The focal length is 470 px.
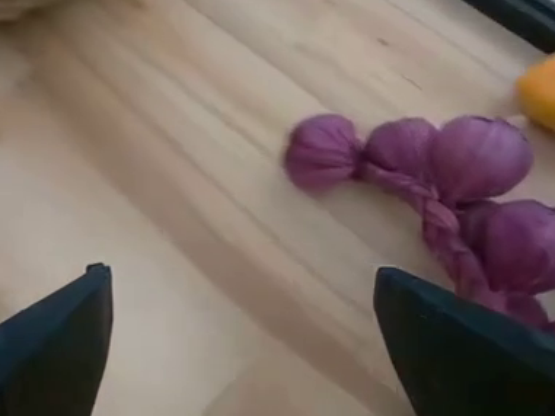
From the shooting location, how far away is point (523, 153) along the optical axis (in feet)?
0.881

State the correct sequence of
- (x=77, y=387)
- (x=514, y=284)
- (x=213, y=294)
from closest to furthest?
(x=77, y=387) < (x=514, y=284) < (x=213, y=294)

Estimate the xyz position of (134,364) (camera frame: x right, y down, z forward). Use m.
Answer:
(-0.092, 0.101, 0.295)

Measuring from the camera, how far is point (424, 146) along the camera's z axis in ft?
0.952

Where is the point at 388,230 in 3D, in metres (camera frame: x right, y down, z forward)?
(0.072, 0.015, 0.328)

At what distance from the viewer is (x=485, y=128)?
269 mm

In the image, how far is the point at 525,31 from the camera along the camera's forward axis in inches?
14.45

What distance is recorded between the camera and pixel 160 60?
13.90 inches

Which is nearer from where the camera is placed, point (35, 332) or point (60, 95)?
point (35, 332)

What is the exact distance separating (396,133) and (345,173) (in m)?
0.038

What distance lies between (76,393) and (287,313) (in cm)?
23.8

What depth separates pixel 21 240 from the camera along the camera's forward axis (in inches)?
12.23

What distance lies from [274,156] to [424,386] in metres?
0.255

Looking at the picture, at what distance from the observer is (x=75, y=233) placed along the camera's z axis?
1.031 feet

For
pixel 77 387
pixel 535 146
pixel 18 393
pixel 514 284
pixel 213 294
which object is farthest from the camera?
pixel 535 146

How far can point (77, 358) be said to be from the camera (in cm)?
7.8

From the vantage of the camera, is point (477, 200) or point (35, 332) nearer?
point (35, 332)

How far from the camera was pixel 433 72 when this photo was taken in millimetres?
361

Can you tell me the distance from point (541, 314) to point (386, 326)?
19.9 cm

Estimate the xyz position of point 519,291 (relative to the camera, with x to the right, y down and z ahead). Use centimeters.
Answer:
(12.2, 4.3, 26.3)

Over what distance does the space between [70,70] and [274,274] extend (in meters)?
0.221

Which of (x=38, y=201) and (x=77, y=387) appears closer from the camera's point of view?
(x=77, y=387)

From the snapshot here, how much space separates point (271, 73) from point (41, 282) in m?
0.224
